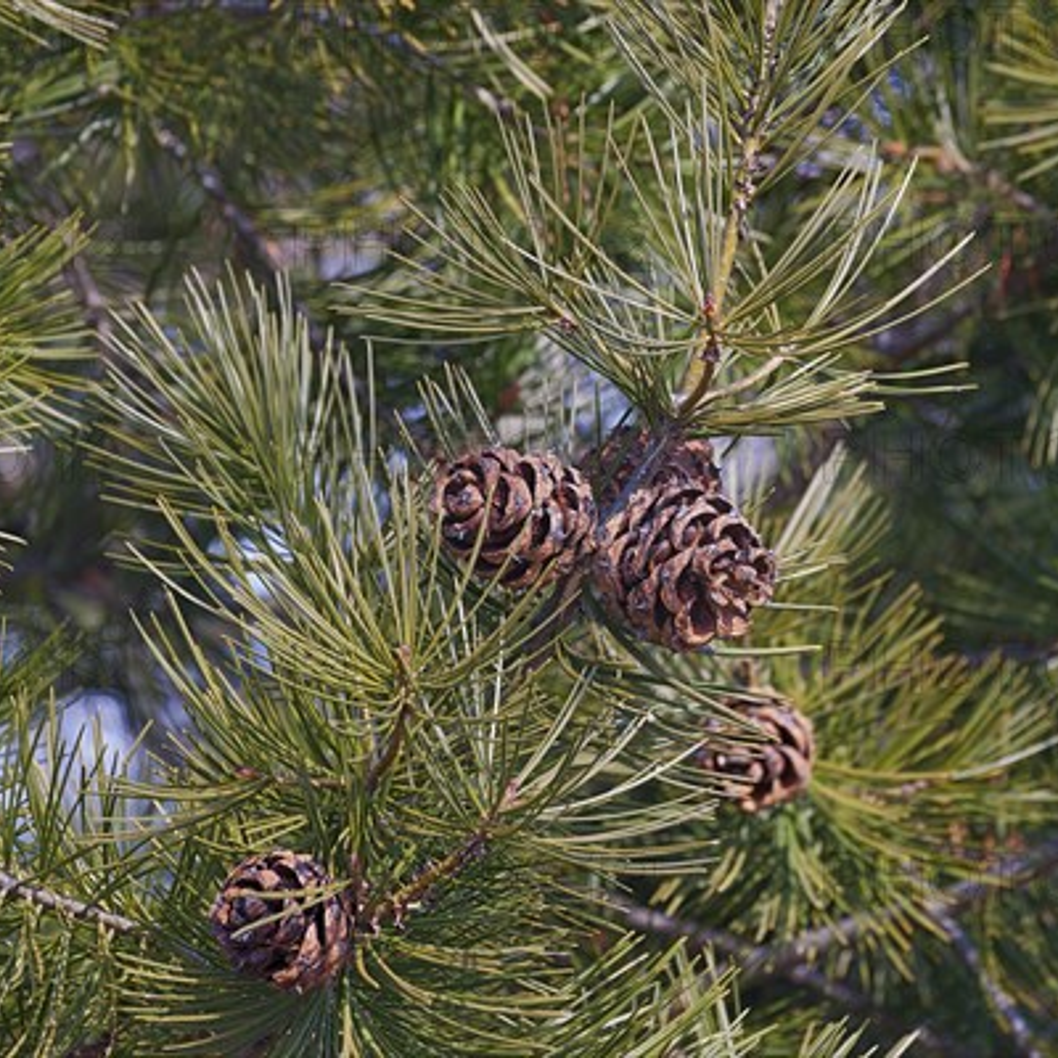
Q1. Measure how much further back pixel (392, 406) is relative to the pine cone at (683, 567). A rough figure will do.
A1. ~42 cm

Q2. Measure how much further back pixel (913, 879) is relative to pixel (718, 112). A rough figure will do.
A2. ~34 cm

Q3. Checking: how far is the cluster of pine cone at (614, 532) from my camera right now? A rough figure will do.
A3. ~87 cm

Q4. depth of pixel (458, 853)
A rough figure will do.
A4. ~87 cm

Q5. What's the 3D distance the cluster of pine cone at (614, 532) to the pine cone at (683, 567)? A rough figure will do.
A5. ~3 cm

